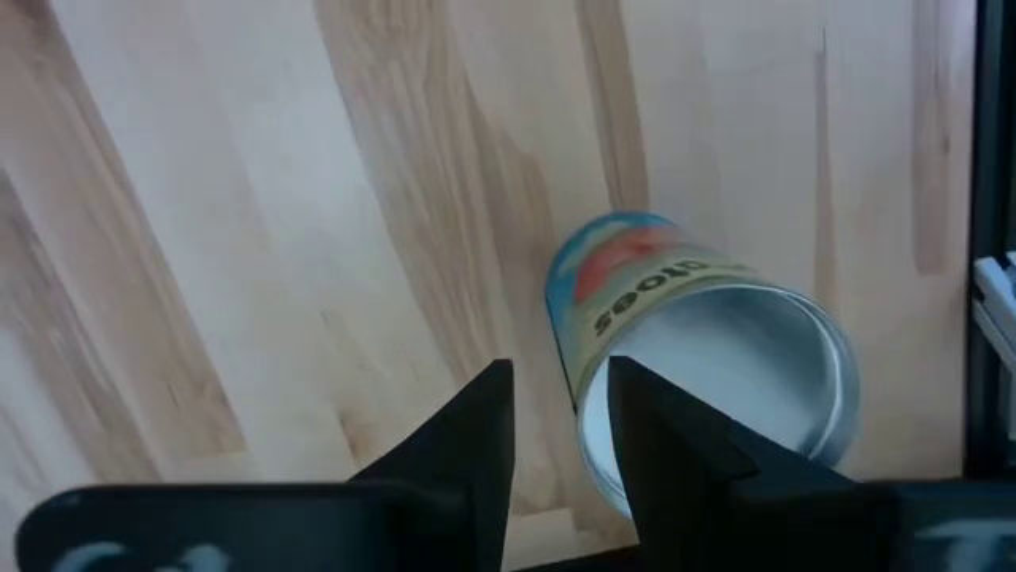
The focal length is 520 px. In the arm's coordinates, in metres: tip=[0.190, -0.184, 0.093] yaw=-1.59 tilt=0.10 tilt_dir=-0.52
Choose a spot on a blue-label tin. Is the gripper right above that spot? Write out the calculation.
Blue-label tin: at (697, 366)
Going straight down, the gripper lands at: (525, 269)
Error right in the image: about 0.041 m
Error up in the image: about -0.009 m
Image right, in the arm's axes = (cos(yaw), sin(yaw)) = (cos(-1.59), sin(-1.59)) = (-0.019, -1.000)
Image up, in the arm's axes = (-sin(yaw), cos(yaw)) = (1.000, -0.019)
Move = error right * image right + error up * image up = 0.041 * (-0.019, -1.000) + (-0.009) * (1.000, -0.019) = (-0.010, -0.041) m
New position = tip + move = (0.190, -0.184) + (-0.010, -0.041) = (0.180, -0.225) m
Distance to move = sqrt((-0.010)^2 + (-0.041)^2) = 0.042 m
Lined up (within 0.02 m)? 0.042 >= 0.02, so no
